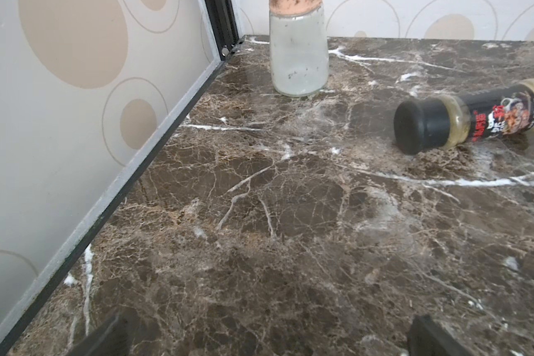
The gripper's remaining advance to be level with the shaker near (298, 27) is 22.4 cm.
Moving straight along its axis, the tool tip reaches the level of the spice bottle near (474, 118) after 13.7 cm.
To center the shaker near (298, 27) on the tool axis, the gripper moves 2.8 cm right and 8.3 cm up.
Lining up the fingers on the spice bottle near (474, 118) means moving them 15.2 cm right and 2.9 cm up.
